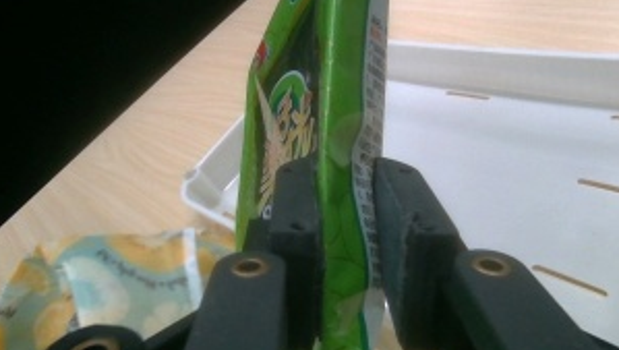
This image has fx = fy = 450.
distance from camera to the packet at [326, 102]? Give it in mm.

The camera is 97 mm from the packet at [326, 102].

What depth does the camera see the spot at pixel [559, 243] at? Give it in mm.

Around 250 mm.

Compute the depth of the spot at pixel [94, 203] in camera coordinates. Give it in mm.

Somewhere near 483 mm.

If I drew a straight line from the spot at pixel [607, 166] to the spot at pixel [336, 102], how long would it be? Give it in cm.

Somewhere around 24.0 cm.

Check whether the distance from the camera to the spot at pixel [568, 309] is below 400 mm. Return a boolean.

True

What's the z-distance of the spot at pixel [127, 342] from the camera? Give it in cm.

Somewhere near 6.2 cm.

